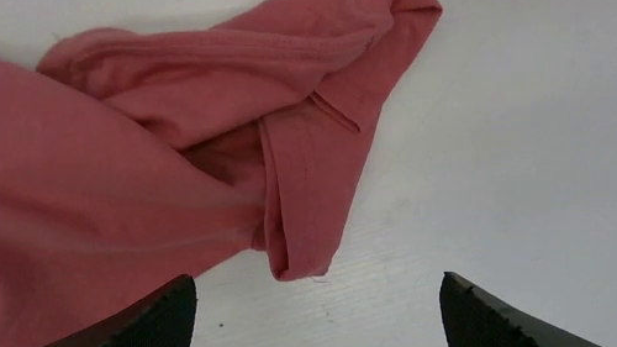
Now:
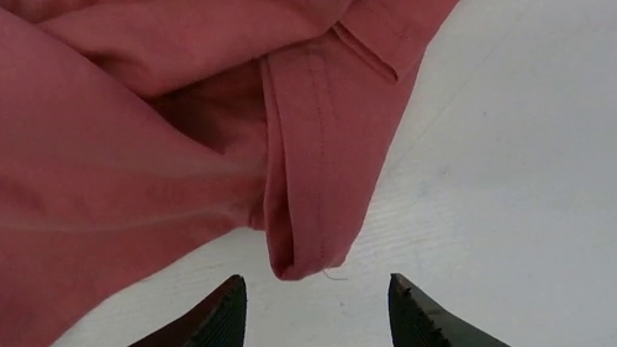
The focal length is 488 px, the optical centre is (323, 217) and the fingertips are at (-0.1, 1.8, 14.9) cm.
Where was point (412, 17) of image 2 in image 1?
[368, 87]
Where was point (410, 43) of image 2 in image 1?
[368, 105]
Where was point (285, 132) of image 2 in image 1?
[279, 171]
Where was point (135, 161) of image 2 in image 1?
[169, 195]
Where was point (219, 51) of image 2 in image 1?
[229, 115]
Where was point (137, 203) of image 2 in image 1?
[168, 228]
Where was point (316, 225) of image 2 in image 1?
[304, 242]
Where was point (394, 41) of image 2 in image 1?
[356, 104]
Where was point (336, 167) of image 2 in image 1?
[317, 197]
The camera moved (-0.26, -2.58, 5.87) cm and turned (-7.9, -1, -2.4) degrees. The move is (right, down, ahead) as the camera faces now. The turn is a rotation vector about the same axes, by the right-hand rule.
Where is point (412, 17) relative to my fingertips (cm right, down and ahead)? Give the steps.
In image 1: (368, 87)
Lens distortion: small
Without the rotation = (368, 87) rotated by (7.9, 1, 2.4) degrees = (386, 14)
Parallax in x = 386 - 412 = -26 px
Pixels from centre = 386 - 323 = 63 px
Depth = (focal length · move right - pixels from centre · move ahead) / parallax = (488 · (-0.26) - 63 · 5.87) / (-26) = (-126.88 - 369.81) / (-26) = -496.69 / (-26) = 19.1 cm
Right of the camera = (x - centre x) · depth / focal length = (412 - 323) · 19.1 / 488 = 3.5 cm
Down from the camera = (y - centre y) · depth / focal length = (17 - 217) · 19.1 / 488 = -7.8 cm
Offset = (right, down, depth) - fingertips = (3.5, -7.8, 19.1) - (-0.1, 1.8, 14.9) = (3.6, -9.6, 4.2) cm
Between the fingers? no
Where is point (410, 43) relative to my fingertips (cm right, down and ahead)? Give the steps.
In image 1: (368, 105)
Lens distortion: small
Without the rotation = (368, 105) rotated by (7.9, 1, 2.4) degrees = (385, 33)
Parallax in x = 385 - 410 = -25 px
Pixels from centre = 385 - 323 = 62 px
Depth = (focal length · move right - pixels from centre · move ahead) / parallax = (488 · (-0.26) - 62 · 5.87) / (-25) = (-126.88 - 363.94) / (-25) = -490.82 / (-25) = 19.6 cm
Right of the camera = (x - centre x) · depth / focal length = (410 - 323) · 19.6 / 488 = 3.5 cm
Down from the camera = (y - centre y) · depth / focal length = (43 - 217) · 19.6 / 488 = -7.0 cm
Offset = (right, down, depth) - fingertips = (3.5, -7.0, 19.6) - (-0.1, 1.8, 14.9) = (3.6, -8.8, 4.7) cm
Between the fingers? no
